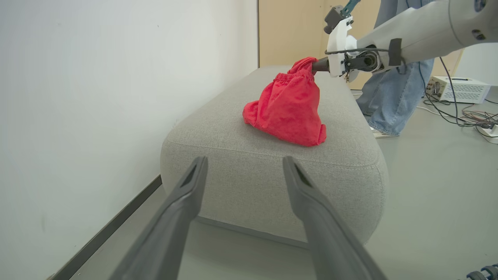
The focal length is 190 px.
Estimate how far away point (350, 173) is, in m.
0.38
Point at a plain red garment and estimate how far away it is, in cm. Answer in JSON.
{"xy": [290, 109], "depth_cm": 39.1}
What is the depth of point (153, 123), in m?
0.78
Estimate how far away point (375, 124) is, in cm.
111.1
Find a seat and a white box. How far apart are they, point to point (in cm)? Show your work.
Seat: at (272, 167), depth ≈ 41.4 cm
White box: at (457, 88), depth ≈ 152.1 cm
Gap in the image plane ≈ 182.8 cm
Depth gap = 152.1 − 41.4 = 110.7 cm
Total distance = √(gap in the image plane² + depth gap²) = √(182.8² + 110.7²) = 213.7 cm
